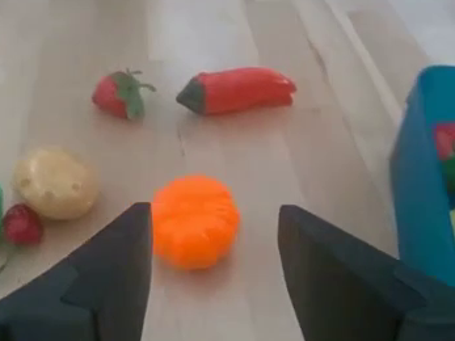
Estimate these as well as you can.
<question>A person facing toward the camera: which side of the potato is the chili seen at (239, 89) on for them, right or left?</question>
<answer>left</answer>
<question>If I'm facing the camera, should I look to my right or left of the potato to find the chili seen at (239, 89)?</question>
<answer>left</answer>
